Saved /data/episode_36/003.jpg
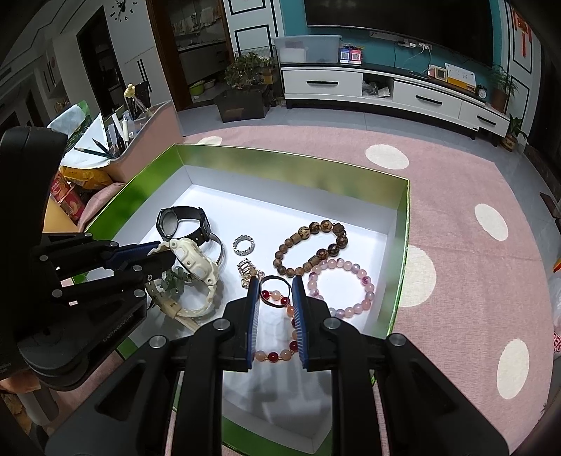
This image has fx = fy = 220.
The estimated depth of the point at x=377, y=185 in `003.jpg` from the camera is 0.17 m.
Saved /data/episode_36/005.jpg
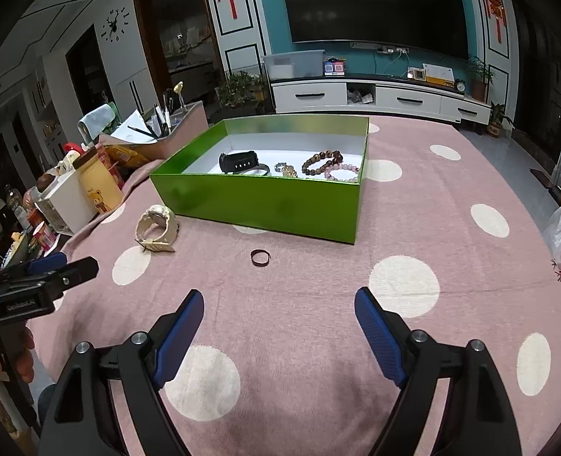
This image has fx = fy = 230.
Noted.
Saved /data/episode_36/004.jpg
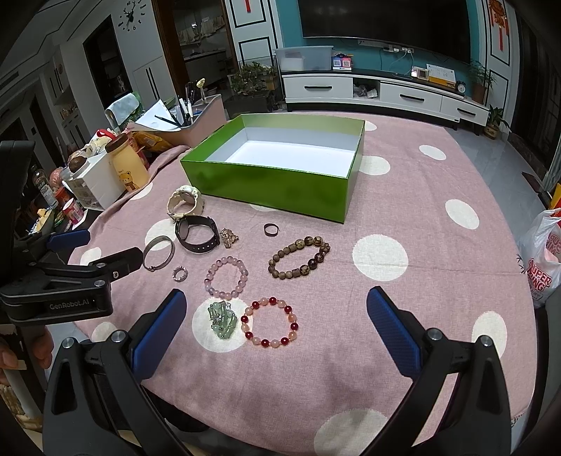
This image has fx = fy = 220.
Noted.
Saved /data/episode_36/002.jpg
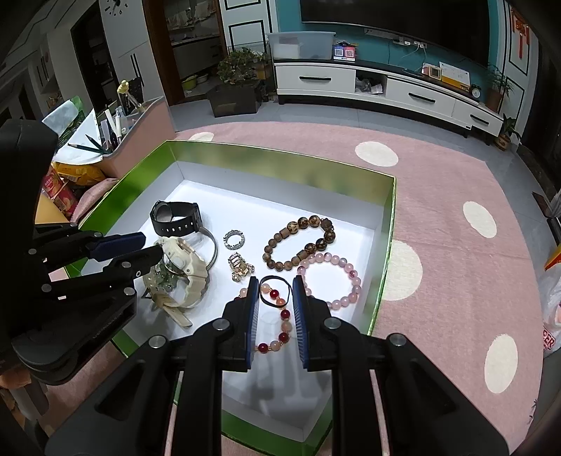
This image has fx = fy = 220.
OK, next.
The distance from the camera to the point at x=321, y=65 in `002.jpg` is 1.22 m.
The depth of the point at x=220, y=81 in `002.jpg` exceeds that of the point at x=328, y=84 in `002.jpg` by 1.18 m.
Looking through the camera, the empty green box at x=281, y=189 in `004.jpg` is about 0.29 m away.
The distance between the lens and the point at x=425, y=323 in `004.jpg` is 0.18 m.
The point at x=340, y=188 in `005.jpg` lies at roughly 0.19 m from the camera.
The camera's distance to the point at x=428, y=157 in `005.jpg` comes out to 0.34 m.
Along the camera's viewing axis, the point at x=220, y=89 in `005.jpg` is 1.74 m out.
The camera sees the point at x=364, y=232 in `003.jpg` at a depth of 0.21 m.
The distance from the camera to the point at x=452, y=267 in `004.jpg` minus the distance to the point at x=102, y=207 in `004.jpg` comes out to -0.20 m.
